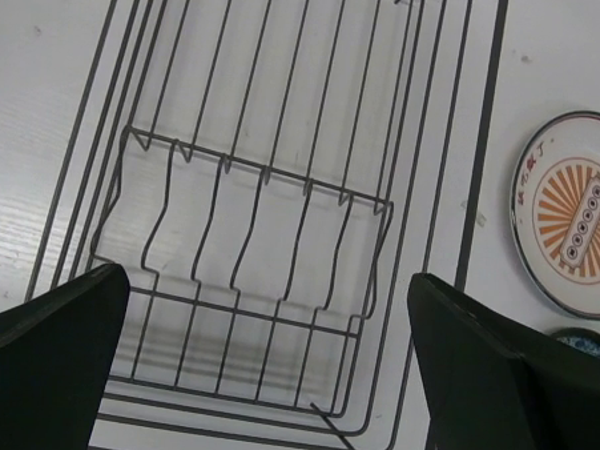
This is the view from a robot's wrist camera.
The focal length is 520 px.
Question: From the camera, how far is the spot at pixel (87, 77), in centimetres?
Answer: 38.1 centimetres

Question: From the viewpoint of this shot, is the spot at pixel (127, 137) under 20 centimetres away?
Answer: No

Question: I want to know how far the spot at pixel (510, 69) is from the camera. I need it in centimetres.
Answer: 51.2 centimetres

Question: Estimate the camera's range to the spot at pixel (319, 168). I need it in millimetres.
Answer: 436 millimetres

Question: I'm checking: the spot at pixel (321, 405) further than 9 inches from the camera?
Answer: Yes

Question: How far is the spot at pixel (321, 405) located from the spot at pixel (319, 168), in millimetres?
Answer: 192 millimetres

